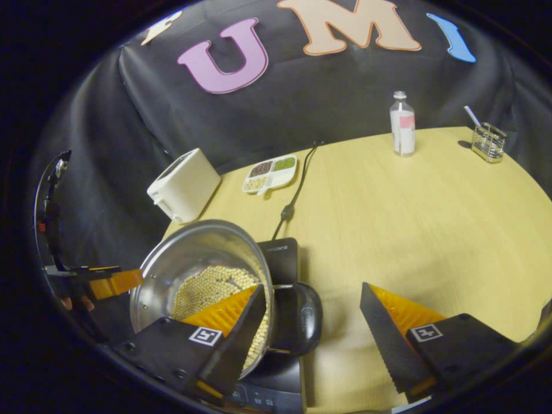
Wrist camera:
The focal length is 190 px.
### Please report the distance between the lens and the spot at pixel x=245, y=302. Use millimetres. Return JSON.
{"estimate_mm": 120}

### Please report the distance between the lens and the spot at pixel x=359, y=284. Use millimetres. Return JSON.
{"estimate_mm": 223}

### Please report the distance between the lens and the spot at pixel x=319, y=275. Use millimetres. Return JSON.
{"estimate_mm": 263}

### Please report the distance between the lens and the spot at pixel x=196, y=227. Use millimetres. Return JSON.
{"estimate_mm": 263}

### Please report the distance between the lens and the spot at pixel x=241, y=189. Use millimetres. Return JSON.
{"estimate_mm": 550}

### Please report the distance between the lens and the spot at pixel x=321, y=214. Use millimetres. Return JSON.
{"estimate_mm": 358}

